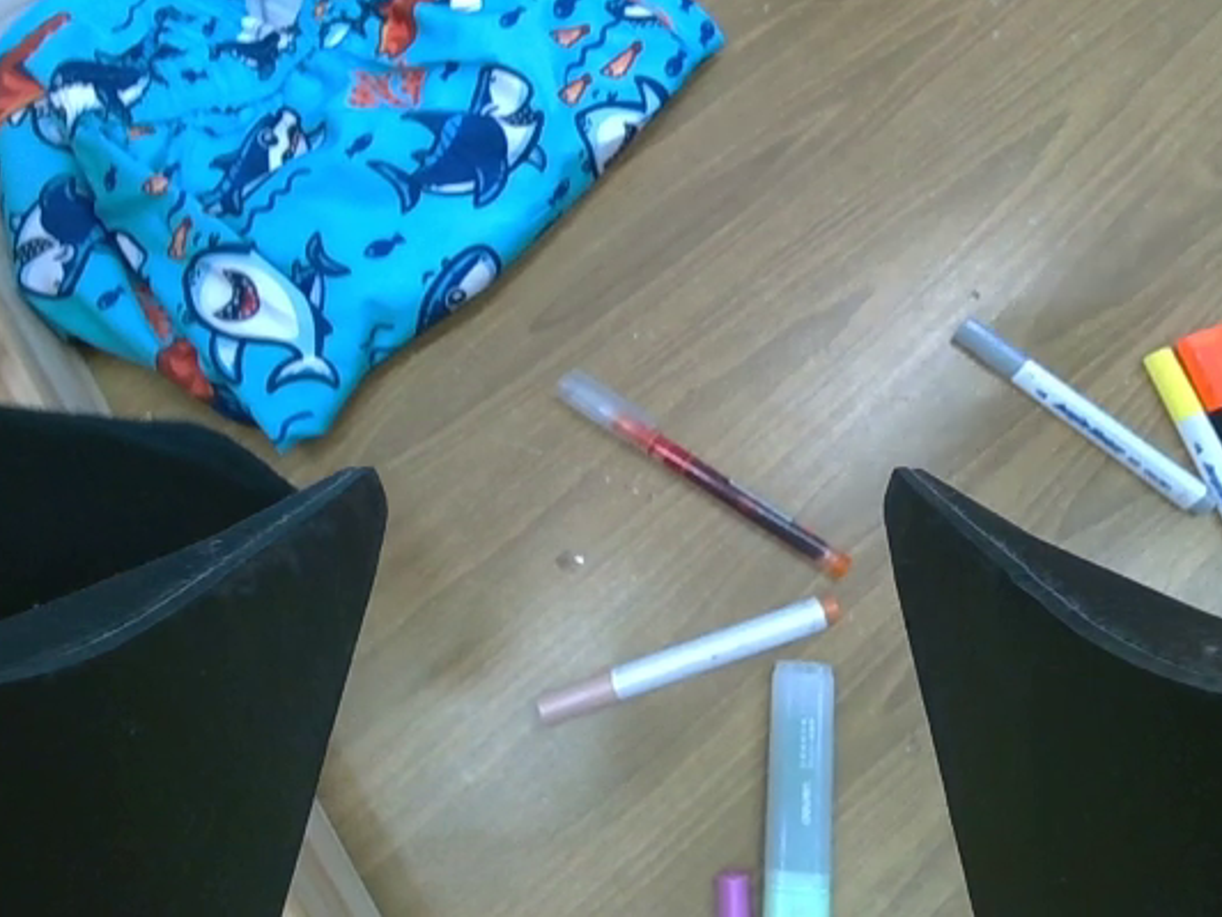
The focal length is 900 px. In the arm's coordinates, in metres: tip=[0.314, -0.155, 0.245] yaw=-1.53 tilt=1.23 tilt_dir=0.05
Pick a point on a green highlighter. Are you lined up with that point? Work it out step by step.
Green highlighter: pixel (798, 791)
Spot straight below the gripper: (677, 622)
Error right in the picture ≈ 0.044 m
Error up in the picture ≈ -0.062 m
Picture right, in the arm's axes = (cos(yaw), sin(yaw)) = (cos(-1.53), sin(-1.53)) = (0.041, -0.999)
Picture up, in the arm's axes = (-sin(yaw), cos(yaw)) = (0.999, 0.041)
Move = error right * picture right + error up * picture up = 0.044 * (0.041, -0.999) + (-0.062) * (0.999, 0.041) = (-0.060, -0.046) m
Target = tip + move = (0.314, -0.155) + (-0.060, -0.046) = (0.254, -0.201) m
Distance to move = sqrt((-0.060)^2 + (-0.046)^2) = 0.076 m
Lined up (within 0.02 m)? 0.076 >= 0.02, so no
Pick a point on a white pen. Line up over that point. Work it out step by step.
White pen: pixel (683, 658)
Spot straight below the gripper: (677, 622)
Error right in the picture ≈ 0.002 m
Error up in the picture ≈ -0.014 m
Picture right, in the arm's axes = (cos(yaw), sin(yaw)) = (cos(-1.53), sin(-1.53)) = (0.041, -0.999)
Picture up, in the arm's axes = (-sin(yaw), cos(yaw)) = (0.999, 0.041)
Move = error right * picture right + error up * picture up = 0.002 * (0.041, -0.999) + (-0.014) * (0.999, 0.041) = (-0.014, -0.003) m
Target = tip + move = (0.314, -0.155) + (-0.014, -0.003) = (0.300, -0.158) m
Distance to move = sqrt((-0.014)^2 + (-0.003)^2) = 0.014 m
Already lined up (within 0.02 m)? 0.014 < 0.02, so yes
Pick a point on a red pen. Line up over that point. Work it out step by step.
Red pen: pixel (699, 474)
Spot straight below the gripper: (677, 622)
Error right in the picture ≈ 0.009 m
Error up in the picture ≈ 0.058 m
Picture right, in the arm's axes = (cos(yaw), sin(yaw)) = (cos(-1.53), sin(-1.53)) = (0.041, -0.999)
Picture up, in the arm's axes = (-sin(yaw), cos(yaw)) = (0.999, 0.041)
Move = error right * picture right + error up * picture up = 0.009 * (0.041, -0.999) + 0.058 * (0.999, 0.041) = (0.058, -0.007) m
Target = tip + move = (0.314, -0.155) + (0.058, -0.007) = (0.372, -0.162) m
Distance to move = sqrt(0.058^2 + (-0.007)^2) = 0.058 m
Already lined up (within 0.02 m)? 0.058 >= 0.02, so no
